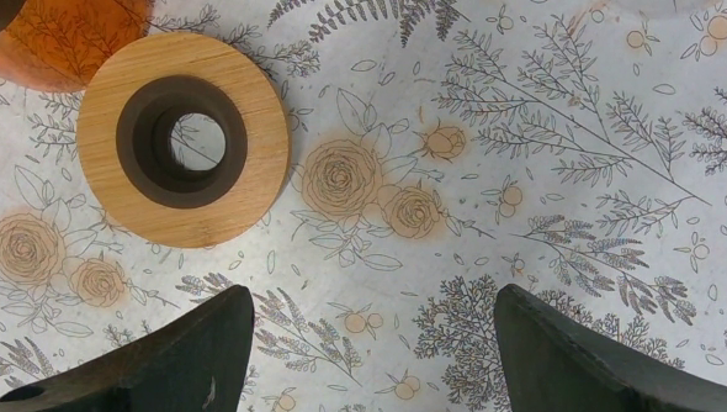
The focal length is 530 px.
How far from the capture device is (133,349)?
3.87 inches

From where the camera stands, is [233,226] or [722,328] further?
[722,328]

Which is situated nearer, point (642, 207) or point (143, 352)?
point (143, 352)

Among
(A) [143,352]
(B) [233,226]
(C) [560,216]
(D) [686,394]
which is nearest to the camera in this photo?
(D) [686,394]

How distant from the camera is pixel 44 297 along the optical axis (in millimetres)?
289

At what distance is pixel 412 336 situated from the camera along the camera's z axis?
0.940ft

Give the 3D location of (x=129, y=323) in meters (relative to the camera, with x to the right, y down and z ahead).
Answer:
(-0.127, 0.064, 0.290)

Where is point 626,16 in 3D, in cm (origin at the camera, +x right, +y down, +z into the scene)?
(13.0, -9.4, 26.4)

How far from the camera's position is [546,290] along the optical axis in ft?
0.92

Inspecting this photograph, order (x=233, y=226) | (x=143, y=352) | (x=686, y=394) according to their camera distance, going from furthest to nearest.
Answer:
(x=233, y=226) > (x=143, y=352) > (x=686, y=394)

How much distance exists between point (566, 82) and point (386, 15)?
0.315 feet

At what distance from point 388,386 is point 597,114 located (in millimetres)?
181

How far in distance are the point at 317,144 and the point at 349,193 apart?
0.097ft

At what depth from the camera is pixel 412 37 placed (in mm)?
268

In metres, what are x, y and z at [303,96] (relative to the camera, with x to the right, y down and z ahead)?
(-0.030, -0.055, 0.272)

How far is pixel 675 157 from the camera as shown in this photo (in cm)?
27.1

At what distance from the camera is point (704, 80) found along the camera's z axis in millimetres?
266

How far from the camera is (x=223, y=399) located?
119mm

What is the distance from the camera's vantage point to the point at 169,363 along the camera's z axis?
0.09m

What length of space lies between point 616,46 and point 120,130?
0.24 meters

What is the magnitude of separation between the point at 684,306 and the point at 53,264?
0.34 meters

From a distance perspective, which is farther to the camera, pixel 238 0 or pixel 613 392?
pixel 238 0

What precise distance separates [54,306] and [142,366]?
24.3 cm
